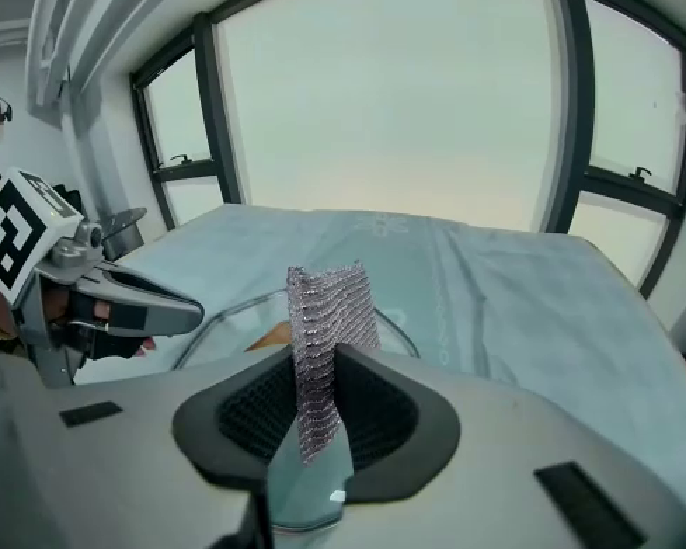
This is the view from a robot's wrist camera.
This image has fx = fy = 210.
Seen from the camera, point (505, 181) lies further off than point (473, 343) by about 46 cm.
Seen from the camera, point (422, 145) lies at a depth of 75 cm.
Of the pair point (392, 268) and point (190, 323), the one farther out is point (392, 268).
The estimated depth of point (278, 228) from the camera is 58 cm.
In camera coordinates, point (278, 62) has a depth of 66 cm.
Measured point to point, point (190, 323) and point (392, 268) are 34 cm apart.
